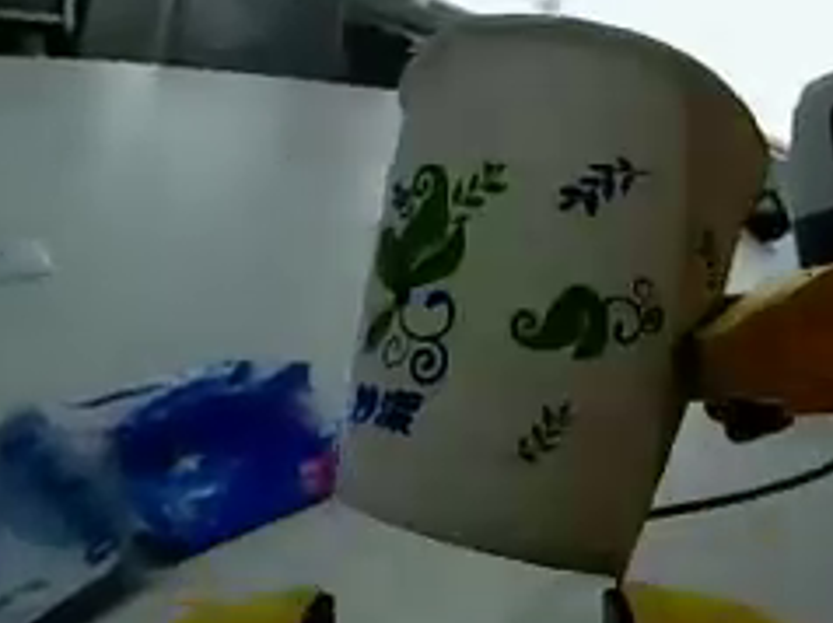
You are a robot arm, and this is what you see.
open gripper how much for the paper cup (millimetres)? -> 53 millimetres
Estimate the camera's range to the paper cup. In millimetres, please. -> 111 millimetres
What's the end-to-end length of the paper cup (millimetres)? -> 83 millimetres
